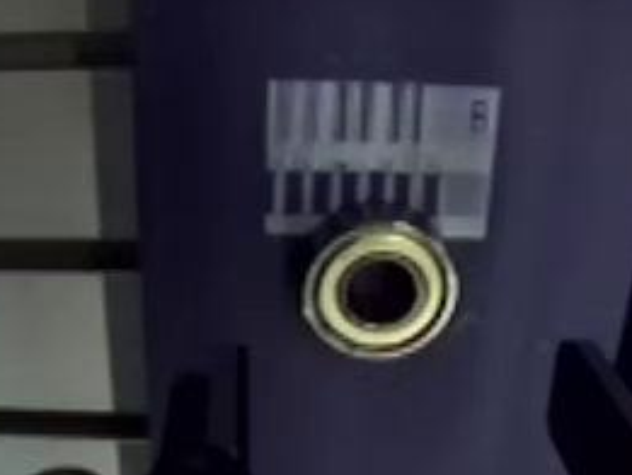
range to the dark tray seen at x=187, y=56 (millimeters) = 191
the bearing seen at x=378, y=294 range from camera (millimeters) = 211
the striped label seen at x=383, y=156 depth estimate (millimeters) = 203
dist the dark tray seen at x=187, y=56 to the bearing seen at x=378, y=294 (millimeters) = 68
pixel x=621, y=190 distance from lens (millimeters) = 210
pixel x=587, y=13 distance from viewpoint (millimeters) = 192
